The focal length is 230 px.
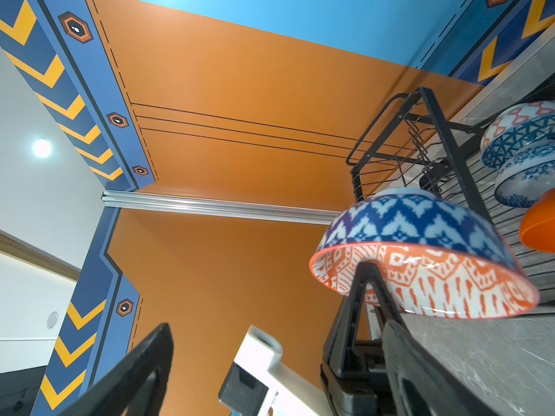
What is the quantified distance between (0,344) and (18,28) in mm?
2352

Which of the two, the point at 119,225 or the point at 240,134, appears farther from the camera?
the point at 119,225

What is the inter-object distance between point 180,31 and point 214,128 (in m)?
0.22

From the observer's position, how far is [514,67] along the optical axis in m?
0.45

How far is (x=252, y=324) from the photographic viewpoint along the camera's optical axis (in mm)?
782

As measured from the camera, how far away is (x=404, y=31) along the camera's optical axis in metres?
0.41

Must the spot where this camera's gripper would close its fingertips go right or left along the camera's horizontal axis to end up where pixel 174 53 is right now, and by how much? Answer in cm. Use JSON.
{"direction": "left", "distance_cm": 19.3}

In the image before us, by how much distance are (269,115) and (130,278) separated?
0.65 metres

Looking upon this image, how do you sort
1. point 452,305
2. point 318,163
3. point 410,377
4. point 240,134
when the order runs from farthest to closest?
point 318,163 > point 240,134 > point 452,305 > point 410,377

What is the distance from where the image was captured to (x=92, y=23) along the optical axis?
0.39 metres

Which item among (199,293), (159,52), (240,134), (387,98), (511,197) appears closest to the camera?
(511,197)

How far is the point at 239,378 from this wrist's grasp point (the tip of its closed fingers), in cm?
10.5

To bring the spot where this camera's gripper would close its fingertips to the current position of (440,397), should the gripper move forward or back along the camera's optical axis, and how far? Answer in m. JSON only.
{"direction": "back", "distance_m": 0.031}

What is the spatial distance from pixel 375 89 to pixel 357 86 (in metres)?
0.04

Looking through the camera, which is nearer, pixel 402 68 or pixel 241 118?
pixel 402 68

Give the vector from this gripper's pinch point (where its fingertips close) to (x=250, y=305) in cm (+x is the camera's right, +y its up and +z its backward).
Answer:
(-9.0, -26.2, -71.0)

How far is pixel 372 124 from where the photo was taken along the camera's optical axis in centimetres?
55.7

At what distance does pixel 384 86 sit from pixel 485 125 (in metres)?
0.20

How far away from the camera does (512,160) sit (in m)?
0.33

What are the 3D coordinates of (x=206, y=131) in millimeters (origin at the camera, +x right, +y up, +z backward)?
(-185, 187, -602)

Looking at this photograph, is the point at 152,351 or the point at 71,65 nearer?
the point at 152,351

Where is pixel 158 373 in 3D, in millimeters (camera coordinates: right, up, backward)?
(-42, -55, -84)

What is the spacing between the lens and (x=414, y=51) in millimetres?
440

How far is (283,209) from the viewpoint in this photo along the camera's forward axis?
957mm

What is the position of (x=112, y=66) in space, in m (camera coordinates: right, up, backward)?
(-0.327, 0.262, -0.453)

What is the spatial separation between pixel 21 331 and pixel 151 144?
2.30 metres

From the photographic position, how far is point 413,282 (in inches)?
7.54
